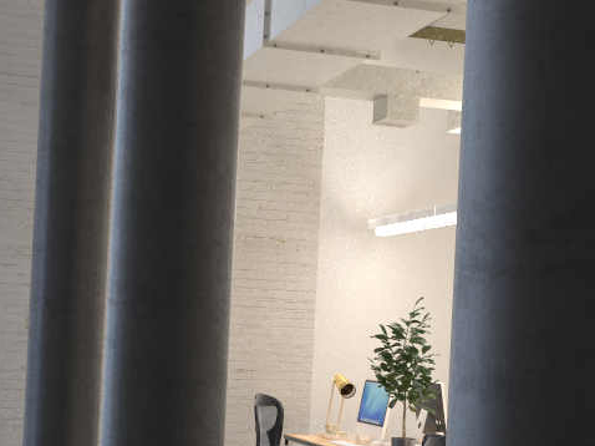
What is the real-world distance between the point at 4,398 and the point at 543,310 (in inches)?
295

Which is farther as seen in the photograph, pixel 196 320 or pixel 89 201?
pixel 89 201

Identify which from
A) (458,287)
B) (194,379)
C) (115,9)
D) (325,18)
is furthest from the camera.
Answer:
(115,9)

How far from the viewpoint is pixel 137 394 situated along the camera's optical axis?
4.40m

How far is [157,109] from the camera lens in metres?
4.51

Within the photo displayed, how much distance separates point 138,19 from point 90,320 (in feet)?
10.7

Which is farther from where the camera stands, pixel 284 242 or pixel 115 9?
pixel 284 242

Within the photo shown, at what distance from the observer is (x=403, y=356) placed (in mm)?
7193

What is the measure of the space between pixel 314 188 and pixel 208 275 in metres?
5.08

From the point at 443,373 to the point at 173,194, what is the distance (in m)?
5.81

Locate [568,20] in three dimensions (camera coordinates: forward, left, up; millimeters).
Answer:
(1620, -373, 278)

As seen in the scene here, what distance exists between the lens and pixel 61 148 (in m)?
7.43

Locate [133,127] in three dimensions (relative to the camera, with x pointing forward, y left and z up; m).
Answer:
(4.55, 0.67, 0.39)

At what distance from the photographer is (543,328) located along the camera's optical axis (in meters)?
1.58

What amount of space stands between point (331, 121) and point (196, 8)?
5134 millimetres

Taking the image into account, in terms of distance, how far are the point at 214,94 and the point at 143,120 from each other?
309 mm

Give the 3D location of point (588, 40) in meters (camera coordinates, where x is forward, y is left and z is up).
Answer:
(1.60, -0.40, 0.25)

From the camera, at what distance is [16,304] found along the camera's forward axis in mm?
8591

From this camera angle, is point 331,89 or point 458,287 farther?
point 331,89

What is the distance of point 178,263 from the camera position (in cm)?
445

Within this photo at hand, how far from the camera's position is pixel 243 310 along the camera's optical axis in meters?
9.23

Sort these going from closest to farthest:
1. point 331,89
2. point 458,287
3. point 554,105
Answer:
point 554,105
point 458,287
point 331,89

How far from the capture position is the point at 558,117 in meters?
1.61
